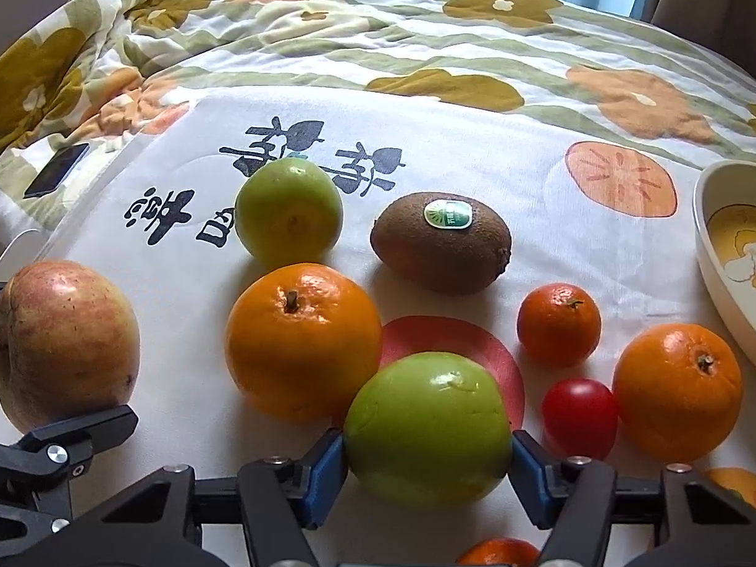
Along the camera's viewing axis, the dark phone is 0.56 meters out.
The true width of the kiwi is 0.04 meters.
distance from the smaller green fruit near (288, 210) to the small tangerine near (558, 324) is roughly 0.13 meters
Side to side, the width of the small tangerine is about 0.04 meters.
The large green apple has a depth from the camera of 0.12 meters.
Of the two, the smaller green fruit and the floral quilt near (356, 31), the one nearest the camera is the smaller green fruit.
Between the kiwi and the white cloth, the more distant from the lens is the white cloth.
